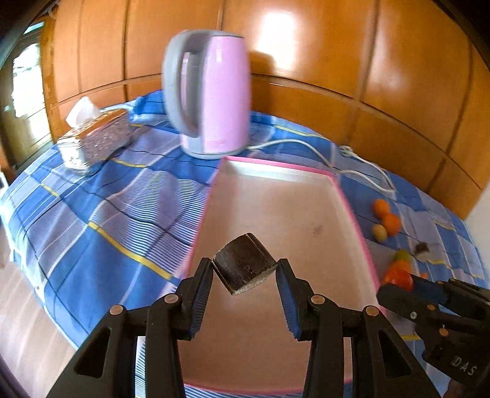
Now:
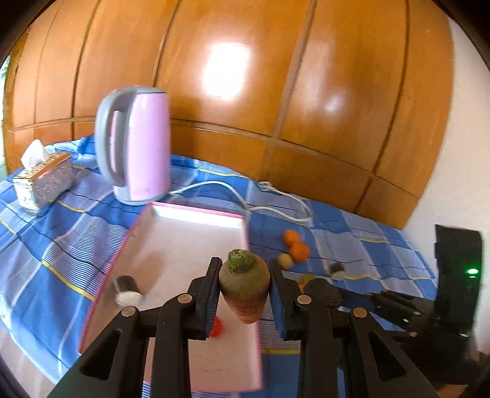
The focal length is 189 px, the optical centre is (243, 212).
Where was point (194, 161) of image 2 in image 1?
[272, 118]
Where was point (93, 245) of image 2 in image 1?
[158, 202]
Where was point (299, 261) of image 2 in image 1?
[391, 235]
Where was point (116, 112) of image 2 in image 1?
[188, 54]
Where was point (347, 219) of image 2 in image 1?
[422, 198]
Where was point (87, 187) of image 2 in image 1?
[148, 143]
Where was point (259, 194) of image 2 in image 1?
[342, 158]
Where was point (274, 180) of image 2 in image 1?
[355, 146]
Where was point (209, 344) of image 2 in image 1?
hidden
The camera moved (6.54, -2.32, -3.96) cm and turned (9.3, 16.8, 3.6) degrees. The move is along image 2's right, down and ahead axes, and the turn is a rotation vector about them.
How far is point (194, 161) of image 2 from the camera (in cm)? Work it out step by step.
Match in image 1: (272, 118)
Lens distortion: too large to triangulate
Depth by eye ≈ 52.4 cm
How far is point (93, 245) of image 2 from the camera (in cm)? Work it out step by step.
Match in image 1: (158, 202)
Lens distortion: too large to triangulate
Depth by eye ≈ 23.7 cm
